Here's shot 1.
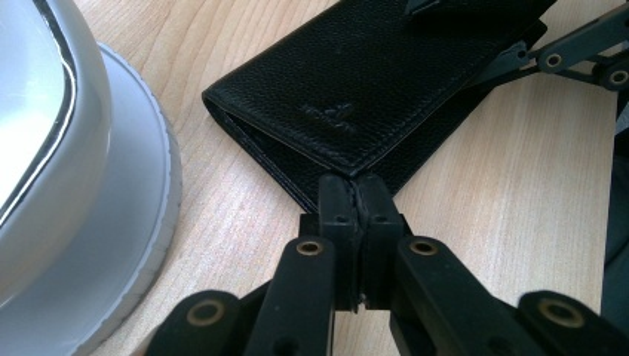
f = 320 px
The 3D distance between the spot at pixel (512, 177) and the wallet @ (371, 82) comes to 101 millimetres.
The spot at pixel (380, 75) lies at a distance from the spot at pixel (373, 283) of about 85 millimetres.
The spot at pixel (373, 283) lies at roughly 80 millimetres from the camera.
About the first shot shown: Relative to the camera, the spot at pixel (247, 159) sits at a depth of 156 millimetres.
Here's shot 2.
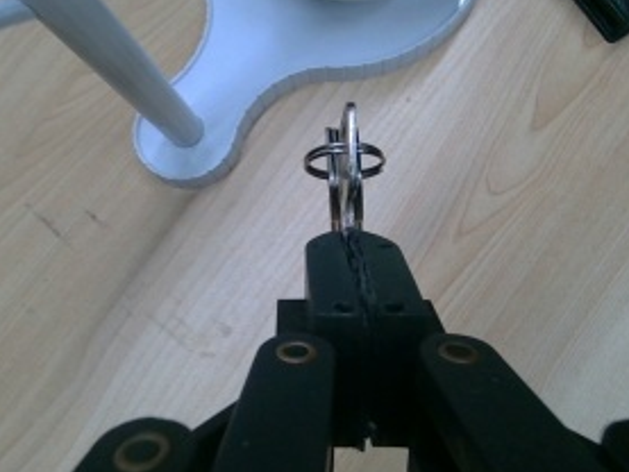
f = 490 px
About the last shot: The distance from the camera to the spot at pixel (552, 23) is 278 millimetres.
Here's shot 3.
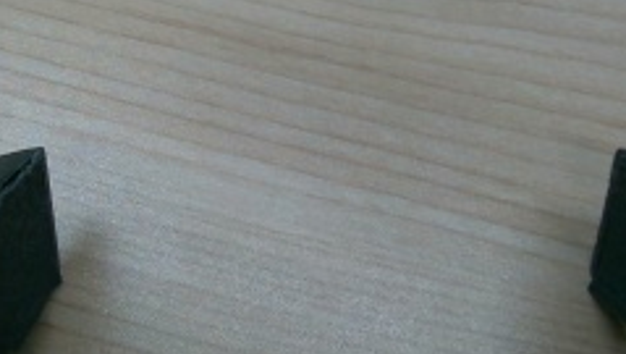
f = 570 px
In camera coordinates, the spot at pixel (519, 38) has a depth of 118 millimetres.
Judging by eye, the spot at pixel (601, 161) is 108 millimetres from the camera.
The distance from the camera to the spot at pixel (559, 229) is 103 millimetres.
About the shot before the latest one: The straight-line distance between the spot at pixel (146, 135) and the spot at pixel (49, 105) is 73 millimetres.
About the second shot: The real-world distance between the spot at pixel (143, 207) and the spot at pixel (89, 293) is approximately 56 millimetres.
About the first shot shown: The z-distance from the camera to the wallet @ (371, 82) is 128 millimetres.
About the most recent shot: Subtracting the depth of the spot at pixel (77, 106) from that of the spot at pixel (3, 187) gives -38 millimetres.
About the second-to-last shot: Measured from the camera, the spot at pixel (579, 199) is 261 millimetres away.
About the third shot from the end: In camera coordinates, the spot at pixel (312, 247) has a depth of 73 millimetres.
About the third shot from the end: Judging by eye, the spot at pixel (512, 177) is 171 millimetres from the camera.
